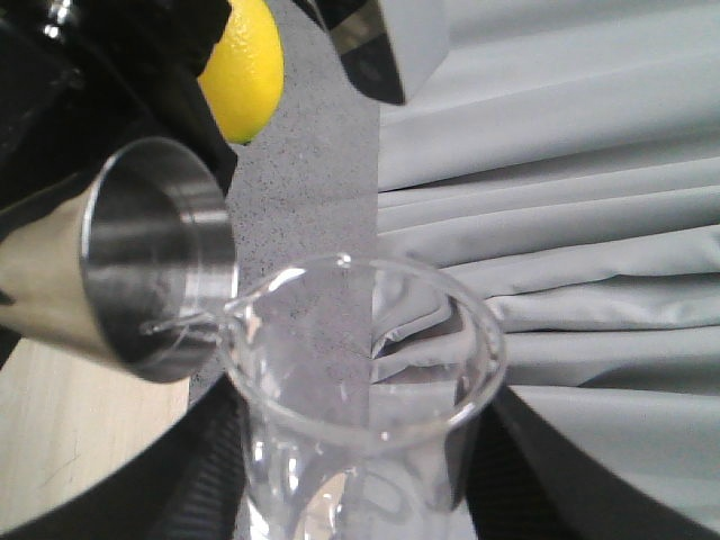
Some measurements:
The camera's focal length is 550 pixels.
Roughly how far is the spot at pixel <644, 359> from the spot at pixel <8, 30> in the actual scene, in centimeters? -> Approx. 53.1 centimeters
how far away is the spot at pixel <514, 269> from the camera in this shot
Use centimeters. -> Approx. 57.1 centimeters
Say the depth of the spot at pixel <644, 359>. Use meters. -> Approx. 0.505 meters
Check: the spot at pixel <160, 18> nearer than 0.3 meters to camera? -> Yes
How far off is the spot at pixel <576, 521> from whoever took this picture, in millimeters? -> Approx. 65 millimeters
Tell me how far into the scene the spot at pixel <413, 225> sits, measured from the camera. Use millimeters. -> Approx. 640 millimeters
